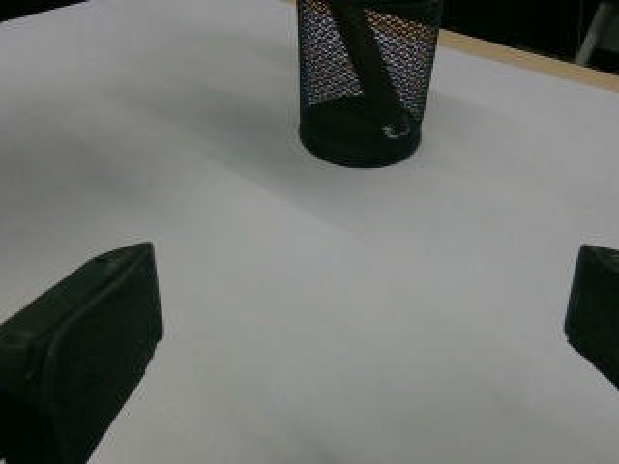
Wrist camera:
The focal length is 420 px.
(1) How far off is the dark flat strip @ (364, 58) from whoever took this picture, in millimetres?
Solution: Around 215 millimetres.
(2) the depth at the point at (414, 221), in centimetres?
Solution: Around 23.0 centimetres.
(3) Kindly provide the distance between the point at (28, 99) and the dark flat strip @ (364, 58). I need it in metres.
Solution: Around 0.271 metres.
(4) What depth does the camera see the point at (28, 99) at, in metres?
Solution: Around 0.329 metres.
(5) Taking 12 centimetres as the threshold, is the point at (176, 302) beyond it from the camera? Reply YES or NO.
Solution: YES.
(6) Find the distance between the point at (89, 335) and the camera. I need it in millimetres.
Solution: Around 65 millimetres.
